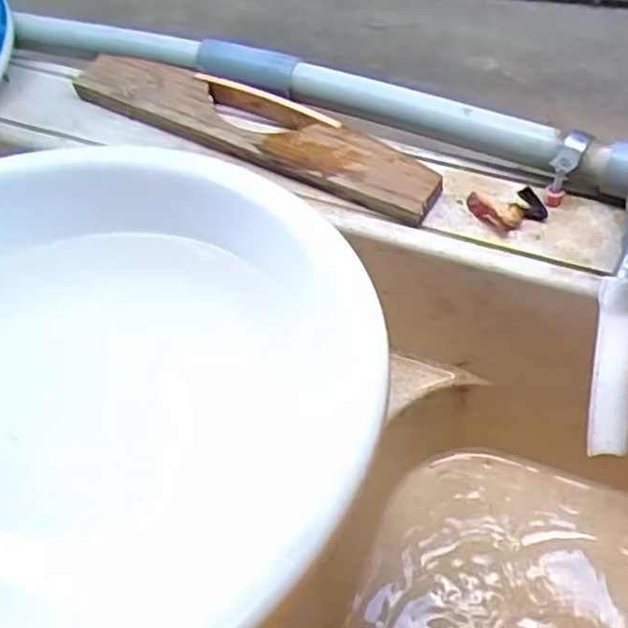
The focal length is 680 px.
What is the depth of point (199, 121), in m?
0.416
